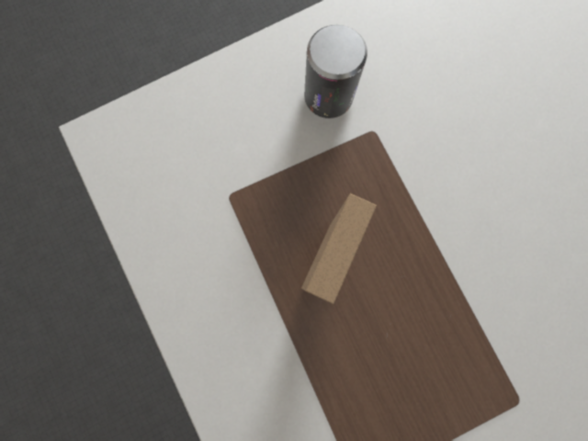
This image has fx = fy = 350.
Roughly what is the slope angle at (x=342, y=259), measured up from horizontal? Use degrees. 0°.
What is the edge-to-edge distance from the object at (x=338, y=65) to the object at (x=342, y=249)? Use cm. 16 centimeters.
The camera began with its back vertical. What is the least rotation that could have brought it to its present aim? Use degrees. 80°.
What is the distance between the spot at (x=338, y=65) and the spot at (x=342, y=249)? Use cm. 24 centimeters.
